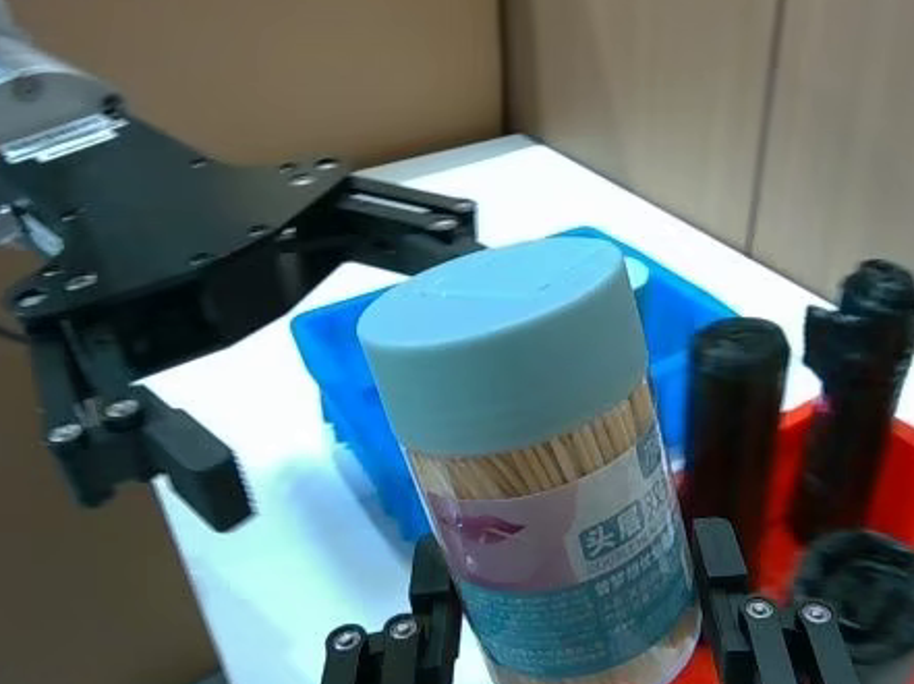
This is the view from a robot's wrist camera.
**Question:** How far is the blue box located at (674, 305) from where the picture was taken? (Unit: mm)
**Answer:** 540

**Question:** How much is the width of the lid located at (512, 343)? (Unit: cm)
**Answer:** 4.2

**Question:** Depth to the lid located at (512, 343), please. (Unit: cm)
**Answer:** 11.4

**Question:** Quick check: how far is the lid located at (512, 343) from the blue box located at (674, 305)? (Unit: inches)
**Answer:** 17.1

